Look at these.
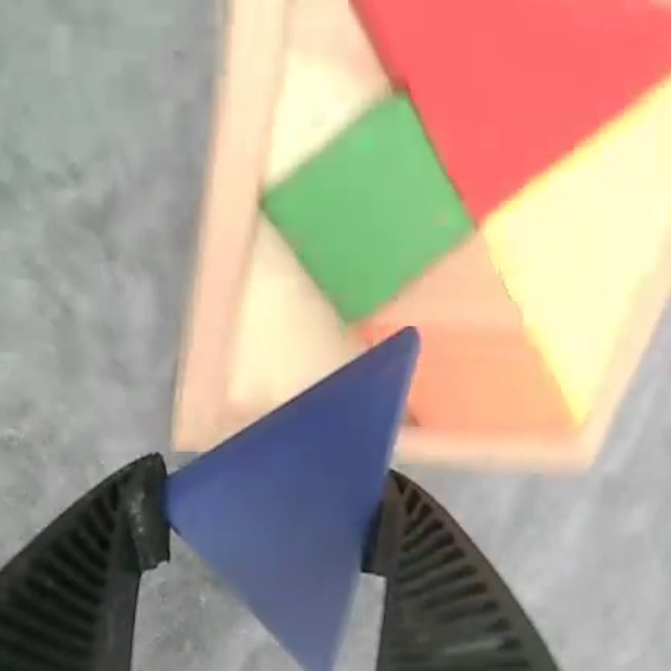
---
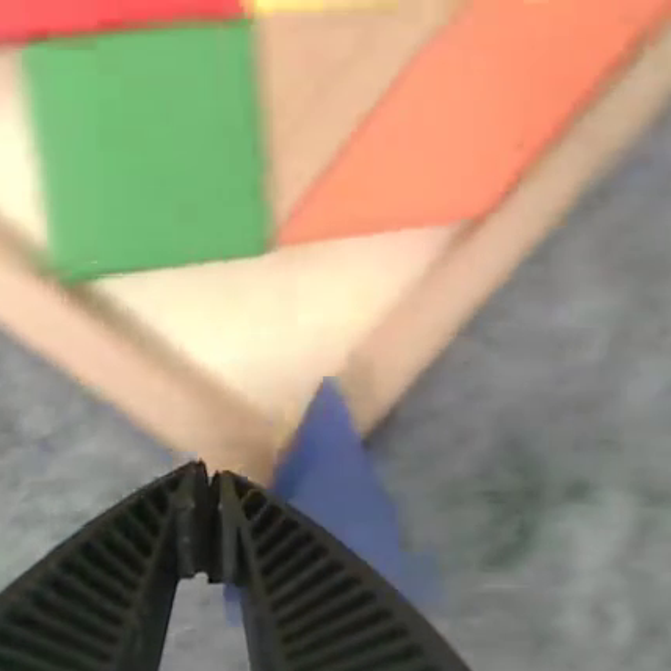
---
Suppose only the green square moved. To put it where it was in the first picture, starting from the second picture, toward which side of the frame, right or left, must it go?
right
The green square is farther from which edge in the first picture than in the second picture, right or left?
left
